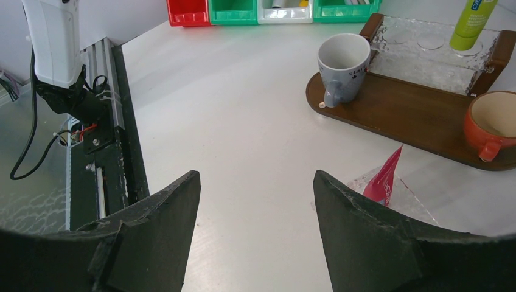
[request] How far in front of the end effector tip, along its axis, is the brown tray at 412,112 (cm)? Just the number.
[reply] 19.4
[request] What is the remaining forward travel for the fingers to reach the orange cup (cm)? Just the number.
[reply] 13.1
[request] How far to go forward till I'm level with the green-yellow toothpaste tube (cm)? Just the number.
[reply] 24.7
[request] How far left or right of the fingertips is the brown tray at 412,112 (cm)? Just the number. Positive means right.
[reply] 22.4
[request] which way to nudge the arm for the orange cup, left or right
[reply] right
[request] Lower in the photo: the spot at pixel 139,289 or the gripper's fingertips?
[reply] the spot at pixel 139,289
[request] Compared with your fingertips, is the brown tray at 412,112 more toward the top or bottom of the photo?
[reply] top
